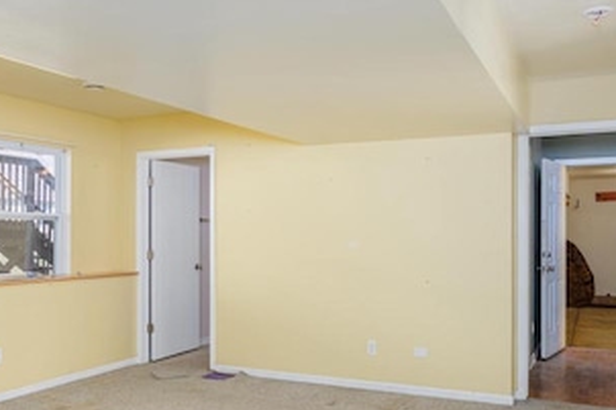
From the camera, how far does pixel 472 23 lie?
249 cm

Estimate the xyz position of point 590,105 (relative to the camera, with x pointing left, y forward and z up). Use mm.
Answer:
(-2078, 4565, 734)

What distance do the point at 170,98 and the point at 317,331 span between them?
8.13ft

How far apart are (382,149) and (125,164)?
2.65 meters

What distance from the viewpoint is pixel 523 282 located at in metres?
4.77

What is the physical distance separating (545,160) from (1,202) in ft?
16.5

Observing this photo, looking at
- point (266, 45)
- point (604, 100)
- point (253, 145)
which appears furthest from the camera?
point (253, 145)

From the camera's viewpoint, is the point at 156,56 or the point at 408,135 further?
the point at 408,135

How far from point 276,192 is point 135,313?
1.88m

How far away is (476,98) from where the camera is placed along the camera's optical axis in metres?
3.42

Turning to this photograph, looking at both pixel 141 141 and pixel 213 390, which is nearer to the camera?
pixel 213 390

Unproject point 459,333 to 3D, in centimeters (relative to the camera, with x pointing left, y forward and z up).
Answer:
(-114, 462, -97)

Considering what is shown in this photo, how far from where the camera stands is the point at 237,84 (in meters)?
3.12

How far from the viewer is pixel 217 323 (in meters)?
5.53

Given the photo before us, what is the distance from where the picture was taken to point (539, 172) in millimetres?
6012

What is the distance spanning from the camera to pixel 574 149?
6.54m

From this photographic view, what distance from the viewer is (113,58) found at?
2.70 metres

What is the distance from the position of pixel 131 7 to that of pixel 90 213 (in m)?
3.95

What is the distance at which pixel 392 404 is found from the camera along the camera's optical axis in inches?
176

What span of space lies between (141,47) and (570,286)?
9.37 m

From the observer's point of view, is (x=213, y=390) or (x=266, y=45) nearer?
(x=266, y=45)

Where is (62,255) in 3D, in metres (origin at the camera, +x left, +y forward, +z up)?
(2.20, 5.44, -0.46)

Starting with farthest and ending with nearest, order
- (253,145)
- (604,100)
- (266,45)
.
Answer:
(253,145) → (604,100) → (266,45)
